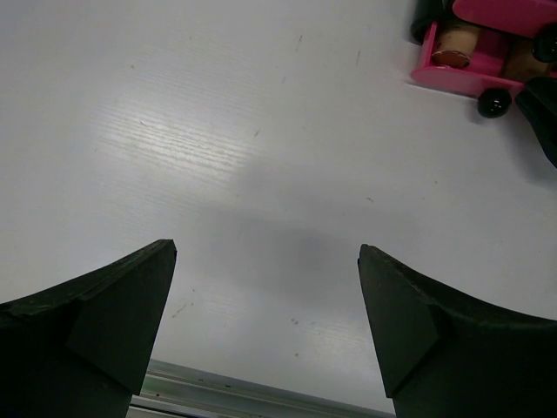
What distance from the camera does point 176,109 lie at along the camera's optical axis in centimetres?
35.0

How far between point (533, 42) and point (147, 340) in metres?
0.400

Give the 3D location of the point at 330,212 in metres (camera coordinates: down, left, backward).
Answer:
(0.000, -0.057, -0.375)

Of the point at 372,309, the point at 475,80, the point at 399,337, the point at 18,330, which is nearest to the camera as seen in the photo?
the point at 18,330

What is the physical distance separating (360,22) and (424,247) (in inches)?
10.03

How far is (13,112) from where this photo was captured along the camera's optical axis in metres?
0.336

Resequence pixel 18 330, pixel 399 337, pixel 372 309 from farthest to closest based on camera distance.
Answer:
pixel 372 309 > pixel 399 337 > pixel 18 330

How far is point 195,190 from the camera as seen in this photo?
0.360 metres

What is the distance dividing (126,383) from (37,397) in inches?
1.54

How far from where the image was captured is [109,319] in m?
0.094

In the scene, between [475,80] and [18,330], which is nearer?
[18,330]

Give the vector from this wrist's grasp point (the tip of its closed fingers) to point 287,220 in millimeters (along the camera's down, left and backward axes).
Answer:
(-7, -16, -223)

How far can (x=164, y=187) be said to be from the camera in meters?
0.357

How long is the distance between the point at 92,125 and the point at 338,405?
0.414 meters

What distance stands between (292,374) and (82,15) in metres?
0.438

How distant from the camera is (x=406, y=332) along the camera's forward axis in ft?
0.311

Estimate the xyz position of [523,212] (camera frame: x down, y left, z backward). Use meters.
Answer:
(0.000, -0.286, -0.394)

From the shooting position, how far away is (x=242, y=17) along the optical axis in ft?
1.133

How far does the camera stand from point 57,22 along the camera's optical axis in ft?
1.086

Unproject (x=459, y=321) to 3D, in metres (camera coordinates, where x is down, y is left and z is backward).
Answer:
(0.022, -0.036, -0.068)

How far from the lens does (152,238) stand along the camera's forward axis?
1.188 ft

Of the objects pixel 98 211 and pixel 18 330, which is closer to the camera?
pixel 18 330

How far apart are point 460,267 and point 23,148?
49.0 cm

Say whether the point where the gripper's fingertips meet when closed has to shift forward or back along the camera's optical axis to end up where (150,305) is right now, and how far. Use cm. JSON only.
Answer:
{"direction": "back", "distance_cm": 2.7}

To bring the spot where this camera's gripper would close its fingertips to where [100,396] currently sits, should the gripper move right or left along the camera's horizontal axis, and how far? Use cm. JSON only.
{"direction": "left", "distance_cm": 4.1}

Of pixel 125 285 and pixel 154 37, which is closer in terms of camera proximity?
pixel 125 285

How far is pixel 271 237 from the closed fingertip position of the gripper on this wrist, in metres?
0.224
